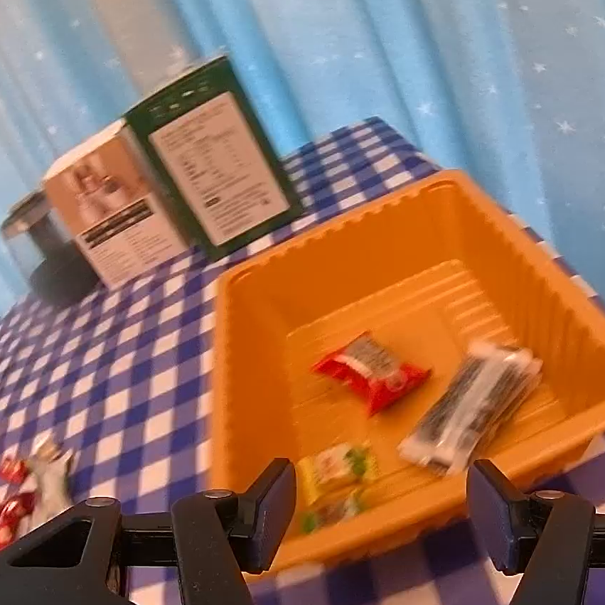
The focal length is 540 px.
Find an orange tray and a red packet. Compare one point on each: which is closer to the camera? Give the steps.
Orange tray: pixel (427, 266), depth: about 42.8 cm
Red packet: pixel (365, 366), depth: about 32.9 cm
Comparison: 32.9 < 42.8
Answer: red packet
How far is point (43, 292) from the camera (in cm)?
67.1
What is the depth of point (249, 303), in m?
0.412
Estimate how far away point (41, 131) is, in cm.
78.8
